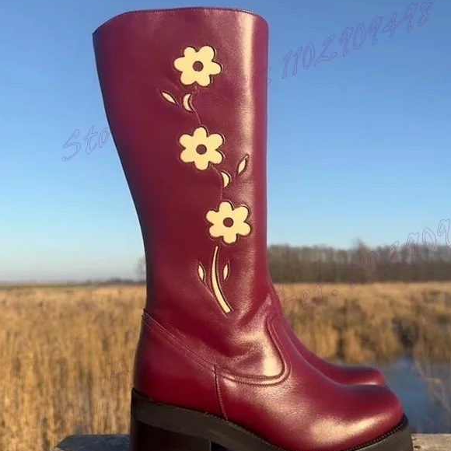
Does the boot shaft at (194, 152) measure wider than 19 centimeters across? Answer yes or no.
No.

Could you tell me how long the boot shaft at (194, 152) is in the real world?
30.2 centimeters.

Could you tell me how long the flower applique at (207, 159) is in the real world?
25.5 centimeters.

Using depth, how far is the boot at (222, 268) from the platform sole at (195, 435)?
15.9 centimeters.

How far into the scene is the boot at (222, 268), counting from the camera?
82.3 centimeters.

